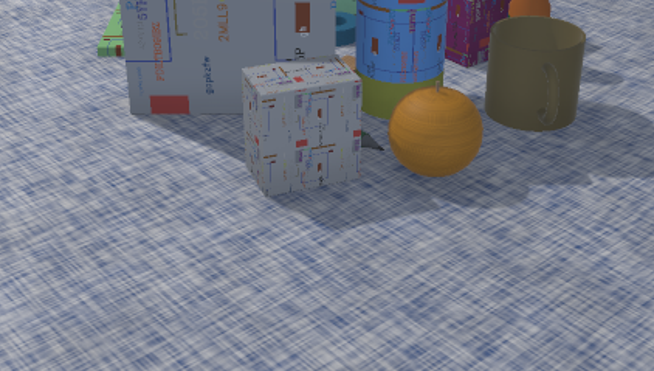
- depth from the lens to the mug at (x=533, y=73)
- About 93.4 centimetres.
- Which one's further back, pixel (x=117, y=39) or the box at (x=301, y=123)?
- Pixel (x=117, y=39).
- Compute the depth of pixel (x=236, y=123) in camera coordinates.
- About 97.8 centimetres.
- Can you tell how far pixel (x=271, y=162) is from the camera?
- About 84.7 centimetres.
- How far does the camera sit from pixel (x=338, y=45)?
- About 113.9 centimetres.
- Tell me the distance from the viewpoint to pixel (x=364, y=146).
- About 93.1 centimetres.
